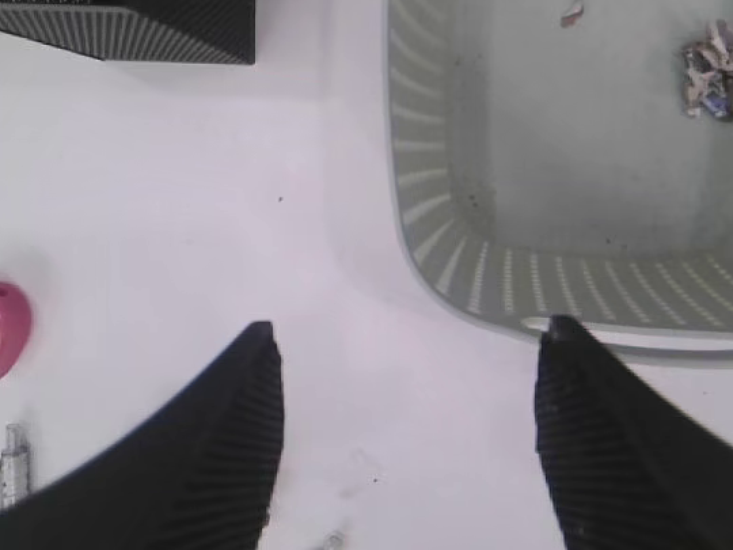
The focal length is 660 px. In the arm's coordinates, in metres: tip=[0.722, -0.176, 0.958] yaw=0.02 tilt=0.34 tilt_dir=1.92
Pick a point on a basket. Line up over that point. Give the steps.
Basket: pixel (424, 238)
Spot straight below the gripper: (432, 248)
Error right in the image ≈ -0.003 m
Error up in the image ≈ 0.002 m
Image right, in the arm's axes = (cos(yaw), sin(yaw)) = (cos(0.02), sin(0.02)) = (1.000, 0.020)
Image up, in the arm's axes = (-sin(yaw), cos(yaw)) = (-0.020, 1.000)
Move = error right × image right + error up × image up = -0.003 × (1.000, 0.020) + 0.002 × (-0.020, 1.000) = (-0.003, 0.002) m
Goal = tip + move = (0.722, -0.176) + (-0.003, 0.002) = (0.719, -0.174) m
Length of the move = √((-0.003)² + 0.002²) = 0.004 m
Already lined up (within 0.02 m)? 0.004 < 0.02, so yes
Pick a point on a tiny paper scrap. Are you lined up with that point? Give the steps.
Tiny paper scrap: pixel (573, 12)
Spot straight below the gripper: (432, 248)
Error right in the image ≈ 0.055 m
Error up in the image ≈ 0.085 m
Image right, in the arm's axes = (cos(yaw), sin(yaw)) = (cos(0.02), sin(0.02)) = (1.000, 0.020)
Image up, in the arm's axes = (-sin(yaw), cos(yaw)) = (-0.020, 1.000)
Move = error right × image right + error up × image up = 0.055 × (1.000, 0.020) + 0.085 × (-0.020, 1.000) = (0.053, 0.086) m
Goal = tip + move = (0.722, -0.176) + (0.053, 0.086) = (0.775, -0.090) m
Length of the move = √(0.053² + 0.086²) = 0.101 m
Lined up (within 0.02 m)? 0.101 ≥ 0.02, so no
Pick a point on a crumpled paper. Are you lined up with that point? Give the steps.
Crumpled paper: pixel (720, 74)
Spot straight below the gripper: (432, 248)
Error right in the image ≈ 0.105 m
Error up in the image ≈ 0.057 m
Image right, in the arm's axes = (cos(yaw), sin(yaw)) = (cos(0.02), sin(0.02)) = (1.000, 0.020)
Image up, in the arm's axes = (-sin(yaw), cos(yaw)) = (-0.020, 1.000)
Move = error right × image right + error up × image up = 0.105 × (1.000, 0.020) + 0.057 × (-0.020, 1.000) = (0.104, 0.059) m
Goal = tip + move = (0.722, -0.176) + (0.104, 0.059) = (0.826, -0.117) m
Length of the move = √(0.104² + 0.059²) = 0.120 m
Lined up (within 0.02 m)? 0.120 ≥ 0.02, so no
